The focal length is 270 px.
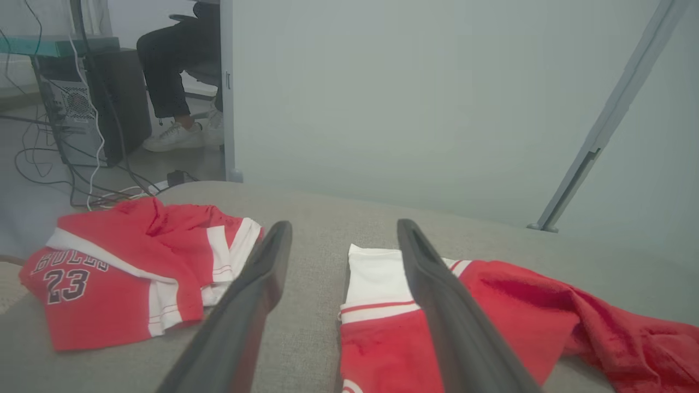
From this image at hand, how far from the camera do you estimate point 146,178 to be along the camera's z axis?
3.877 ft

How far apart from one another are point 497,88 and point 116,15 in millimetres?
3097

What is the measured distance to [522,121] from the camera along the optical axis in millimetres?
695

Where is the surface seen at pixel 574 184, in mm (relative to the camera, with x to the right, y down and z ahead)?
(667, -76, 772)

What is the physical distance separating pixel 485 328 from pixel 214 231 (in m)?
0.296

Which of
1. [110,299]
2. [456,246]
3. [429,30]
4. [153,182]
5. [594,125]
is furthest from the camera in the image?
[153,182]

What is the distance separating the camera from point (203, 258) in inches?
10.66

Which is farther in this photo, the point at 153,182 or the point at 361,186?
the point at 153,182

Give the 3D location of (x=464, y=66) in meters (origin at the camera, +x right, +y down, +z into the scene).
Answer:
(0.280, -0.350, 0.639)

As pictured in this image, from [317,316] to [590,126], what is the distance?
2.855ft

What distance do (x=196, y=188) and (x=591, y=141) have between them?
979 millimetres

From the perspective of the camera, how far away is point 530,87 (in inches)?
25.72

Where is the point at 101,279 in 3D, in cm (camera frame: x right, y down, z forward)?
(-22.2, 6.2, 23.1)

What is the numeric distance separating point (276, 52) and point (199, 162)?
102.2cm

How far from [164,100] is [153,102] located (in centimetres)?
6.1

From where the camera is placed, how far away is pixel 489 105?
679 mm

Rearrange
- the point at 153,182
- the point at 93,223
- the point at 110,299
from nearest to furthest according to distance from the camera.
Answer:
the point at 110,299 < the point at 93,223 < the point at 153,182

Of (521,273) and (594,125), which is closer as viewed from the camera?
(521,273)

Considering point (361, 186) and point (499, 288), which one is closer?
point (499, 288)

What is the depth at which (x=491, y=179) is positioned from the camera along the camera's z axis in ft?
2.554

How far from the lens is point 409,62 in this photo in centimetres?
64.1

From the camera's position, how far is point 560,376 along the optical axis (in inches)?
9.50

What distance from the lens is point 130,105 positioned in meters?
1.238
